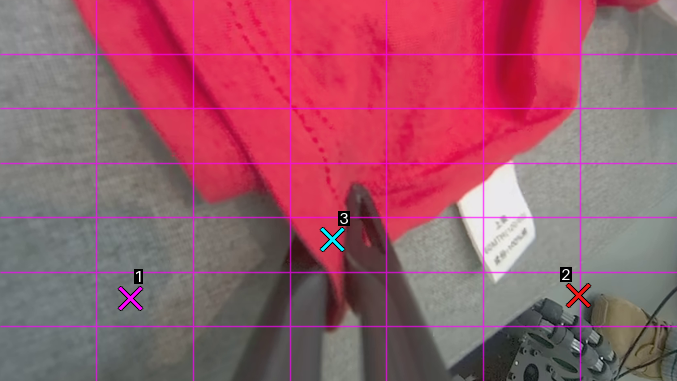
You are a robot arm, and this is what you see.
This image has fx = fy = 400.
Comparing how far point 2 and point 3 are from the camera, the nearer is point 3.
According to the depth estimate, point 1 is 8 cm from the camera.
